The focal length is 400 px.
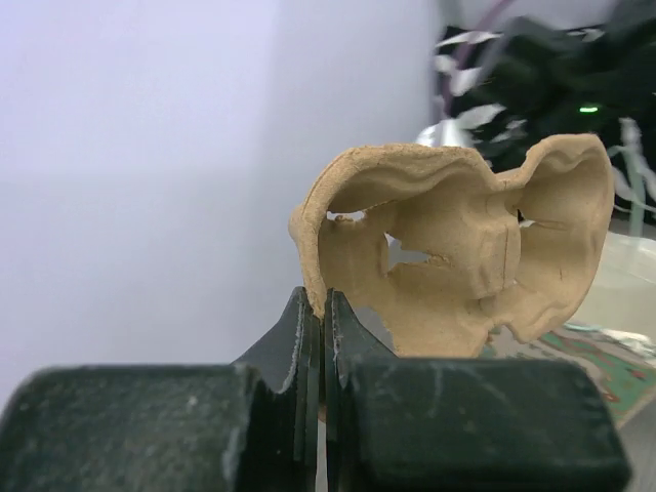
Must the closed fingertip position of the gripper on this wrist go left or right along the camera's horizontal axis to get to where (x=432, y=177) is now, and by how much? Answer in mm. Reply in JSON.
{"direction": "right", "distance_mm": 42}

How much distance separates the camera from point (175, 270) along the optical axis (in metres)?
0.59

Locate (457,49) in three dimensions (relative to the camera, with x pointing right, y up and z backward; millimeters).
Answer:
(273, 421, -847)

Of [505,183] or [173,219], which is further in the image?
[173,219]

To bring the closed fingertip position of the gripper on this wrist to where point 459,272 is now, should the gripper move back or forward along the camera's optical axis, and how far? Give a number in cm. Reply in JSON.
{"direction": "forward", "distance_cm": 3.0}

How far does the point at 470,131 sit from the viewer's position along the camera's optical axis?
0.42 meters

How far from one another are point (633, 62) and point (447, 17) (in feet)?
2.04

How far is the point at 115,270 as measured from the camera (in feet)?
1.75

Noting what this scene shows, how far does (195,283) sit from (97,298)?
13.6cm

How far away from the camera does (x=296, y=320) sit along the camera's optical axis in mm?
109

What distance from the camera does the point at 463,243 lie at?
17.3cm

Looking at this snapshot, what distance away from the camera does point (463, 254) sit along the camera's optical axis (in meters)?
0.17

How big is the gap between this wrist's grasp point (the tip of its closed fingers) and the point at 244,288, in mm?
558

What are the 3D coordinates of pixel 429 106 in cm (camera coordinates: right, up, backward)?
(22.1, 31.1, -87.9)

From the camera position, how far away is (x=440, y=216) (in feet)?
0.58

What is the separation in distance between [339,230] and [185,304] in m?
0.51

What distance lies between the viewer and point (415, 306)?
0.19 m

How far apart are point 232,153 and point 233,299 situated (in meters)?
0.24

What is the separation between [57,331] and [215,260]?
22.7 centimetres

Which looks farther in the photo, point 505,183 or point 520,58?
point 520,58

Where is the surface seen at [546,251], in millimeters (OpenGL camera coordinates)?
(114, -2, -210)

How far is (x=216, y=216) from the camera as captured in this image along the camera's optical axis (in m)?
0.61

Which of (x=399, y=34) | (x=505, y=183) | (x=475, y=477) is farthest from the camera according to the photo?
(x=399, y=34)

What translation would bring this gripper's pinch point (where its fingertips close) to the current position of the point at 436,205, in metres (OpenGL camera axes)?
(0.050, 0.037, -0.026)

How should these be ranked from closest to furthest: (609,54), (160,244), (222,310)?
1. (609,54)
2. (160,244)
3. (222,310)

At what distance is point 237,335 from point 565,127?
574 millimetres

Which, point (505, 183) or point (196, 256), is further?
point (196, 256)
